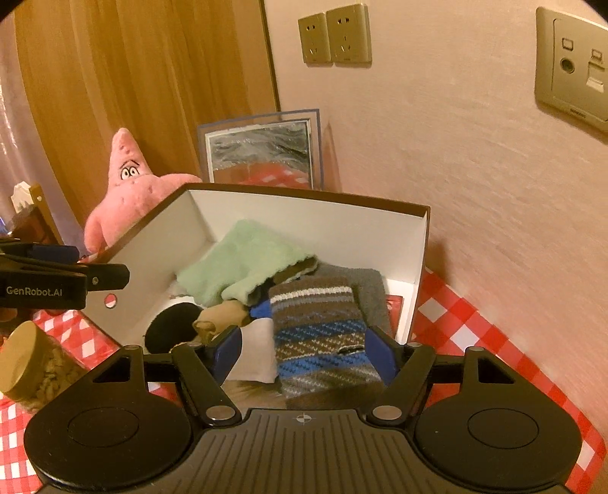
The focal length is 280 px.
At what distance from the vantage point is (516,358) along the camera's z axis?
9.49 inches

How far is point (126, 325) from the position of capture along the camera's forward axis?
332mm

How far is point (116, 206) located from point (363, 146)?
0.402 m

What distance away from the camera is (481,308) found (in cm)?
29.7

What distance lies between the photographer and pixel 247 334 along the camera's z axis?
0.289 meters

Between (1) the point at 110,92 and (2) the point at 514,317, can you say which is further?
(1) the point at 110,92

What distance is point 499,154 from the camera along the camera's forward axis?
8.01 inches

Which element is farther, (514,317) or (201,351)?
(514,317)

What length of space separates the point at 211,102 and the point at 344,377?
1.782 ft

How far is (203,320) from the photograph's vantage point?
30.7cm

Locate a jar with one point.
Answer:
(34, 366)

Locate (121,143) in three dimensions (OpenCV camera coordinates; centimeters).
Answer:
(-33.4, -22.0, 41.2)

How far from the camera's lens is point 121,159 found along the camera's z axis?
41.8cm

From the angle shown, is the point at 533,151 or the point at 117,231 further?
the point at 117,231

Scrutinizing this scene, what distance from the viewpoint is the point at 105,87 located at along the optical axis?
1.172ft

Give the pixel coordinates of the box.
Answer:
(415, 266)

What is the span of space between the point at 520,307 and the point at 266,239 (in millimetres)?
320

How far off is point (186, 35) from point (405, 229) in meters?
0.525

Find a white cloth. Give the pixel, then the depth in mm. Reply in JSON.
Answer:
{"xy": [254, 357], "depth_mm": 266}

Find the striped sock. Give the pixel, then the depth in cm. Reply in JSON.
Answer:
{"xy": [320, 326], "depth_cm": 25.9}

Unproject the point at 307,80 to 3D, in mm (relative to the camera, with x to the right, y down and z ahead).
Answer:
(9, -324, 430)
